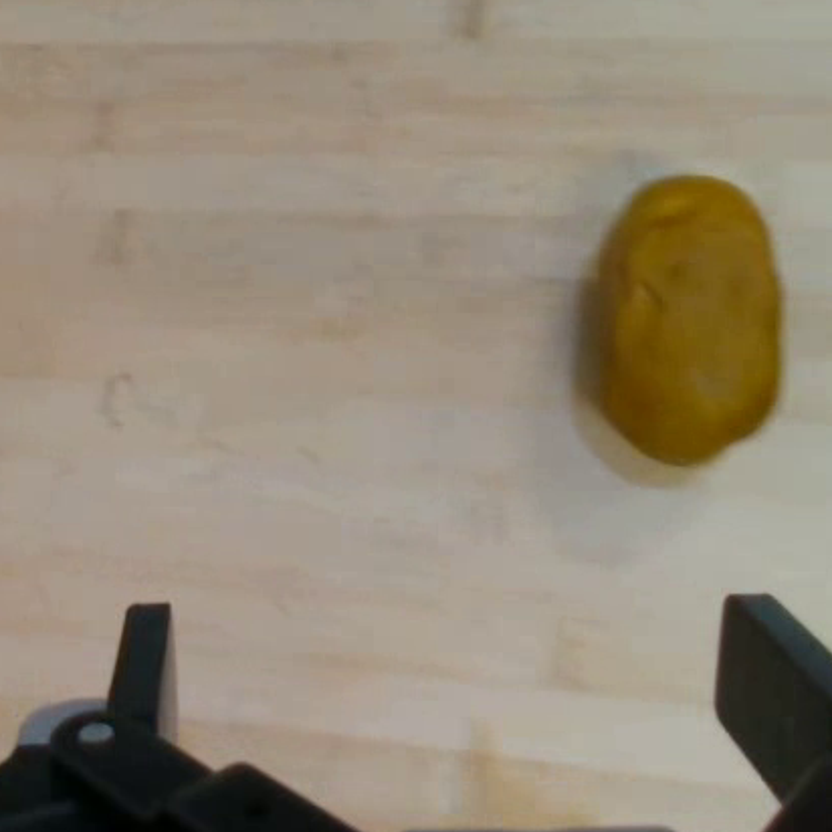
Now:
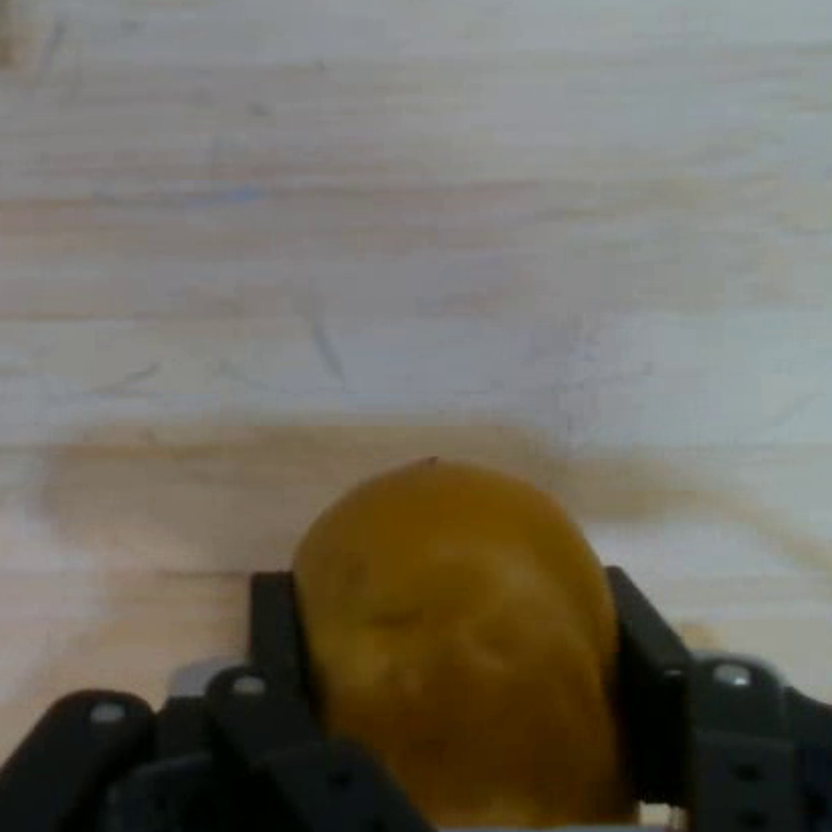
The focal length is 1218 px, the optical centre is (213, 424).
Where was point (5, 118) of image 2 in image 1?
[469, 61]
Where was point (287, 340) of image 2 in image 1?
[614, 170]
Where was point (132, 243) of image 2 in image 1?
[532, 122]
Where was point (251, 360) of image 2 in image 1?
[593, 180]
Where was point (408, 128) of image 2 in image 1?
[686, 70]
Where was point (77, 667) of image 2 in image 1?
[485, 329]
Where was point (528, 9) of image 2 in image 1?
[753, 17]
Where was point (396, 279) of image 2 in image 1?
[676, 142]
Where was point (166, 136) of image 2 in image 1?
[554, 71]
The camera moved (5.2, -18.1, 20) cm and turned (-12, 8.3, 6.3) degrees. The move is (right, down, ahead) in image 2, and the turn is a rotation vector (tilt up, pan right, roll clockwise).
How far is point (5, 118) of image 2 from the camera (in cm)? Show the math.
In image 1: (469, 61)
Lens distortion: small
Corrected for the turn = (469, 61) rotated by (12, -8.3, -6.3) degrees = (245, -249)
Parallax in y = -249 - 118 = -367 px
Pixels from centre = -249 - 424 = -673 px
Depth = (focal length * move down - pixels from centre * move ahead) / parallax = (1218 * (-18.1) - (-673) * 20) / (-367) = (-22045.8 - (-13460)) / (-367) = -8585.8 / (-367) = 23.4 cm
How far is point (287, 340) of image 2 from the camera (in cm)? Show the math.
In image 1: (614, 170)
Lens distortion: small
Corrected for the turn = (614, 170) rotated by (12, -8.3, -6.3) degrees = (402, -133)
Parallax in y = -133 - 340 = -473 px
Pixels from centre = -133 - 424 = -557 px
Depth = (focal length * move down - pixels from centre * move ahead) / parallax = (1218 * (-18.1) - (-557) * 20) / (-473) = (-22045.8 - (-11140)) / (-473) = -10905.8 / (-473) = 23.1 cm
